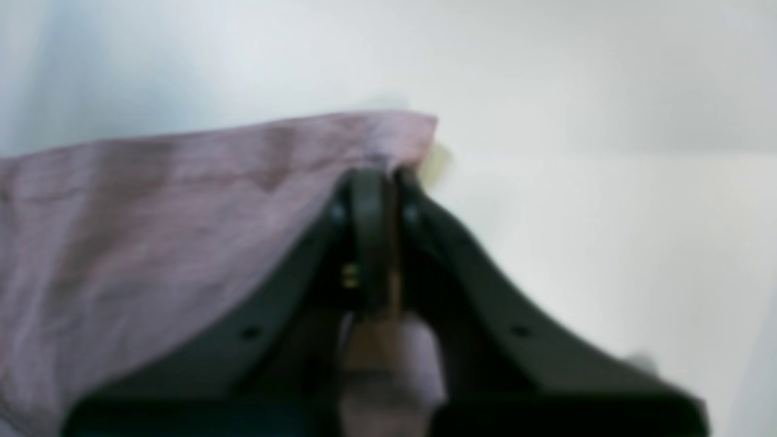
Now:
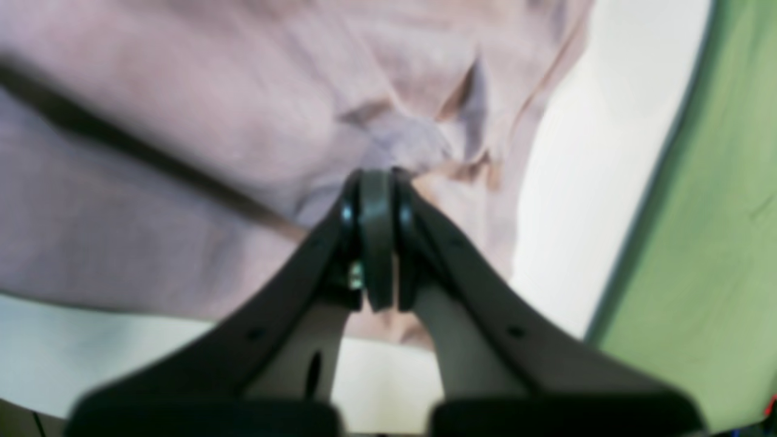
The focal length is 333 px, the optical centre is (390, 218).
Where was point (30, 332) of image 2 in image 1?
out of view
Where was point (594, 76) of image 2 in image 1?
out of view
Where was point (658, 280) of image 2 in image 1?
out of view
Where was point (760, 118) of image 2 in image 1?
out of view
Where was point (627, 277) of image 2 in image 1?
out of view
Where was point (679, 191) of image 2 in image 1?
out of view
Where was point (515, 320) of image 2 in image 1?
on the gripper
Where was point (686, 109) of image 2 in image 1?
out of view
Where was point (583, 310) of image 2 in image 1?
out of view
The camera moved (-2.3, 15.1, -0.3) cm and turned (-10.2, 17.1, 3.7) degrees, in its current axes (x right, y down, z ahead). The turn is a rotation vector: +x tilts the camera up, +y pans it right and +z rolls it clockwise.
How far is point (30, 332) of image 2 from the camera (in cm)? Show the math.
Same point in image 1: out of view, so can't triangulate
Depth: about 12.0 cm
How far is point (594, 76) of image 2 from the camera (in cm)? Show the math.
Same point in image 1: out of view, so can't triangulate
Depth: about 18.8 cm
